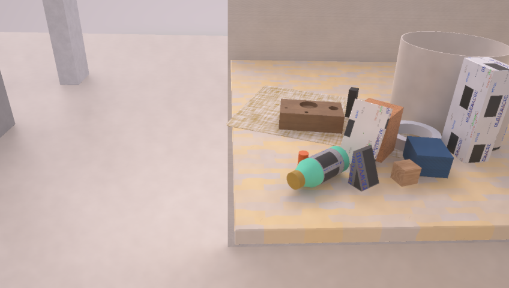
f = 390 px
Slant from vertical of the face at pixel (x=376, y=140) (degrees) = 22
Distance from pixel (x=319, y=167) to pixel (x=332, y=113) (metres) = 0.239
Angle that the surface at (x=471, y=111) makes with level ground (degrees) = 90
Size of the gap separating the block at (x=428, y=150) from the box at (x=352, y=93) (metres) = 0.182
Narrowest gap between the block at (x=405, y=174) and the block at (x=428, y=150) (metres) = 0.007
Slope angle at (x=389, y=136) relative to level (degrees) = 89
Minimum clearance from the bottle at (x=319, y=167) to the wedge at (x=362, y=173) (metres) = 0.014
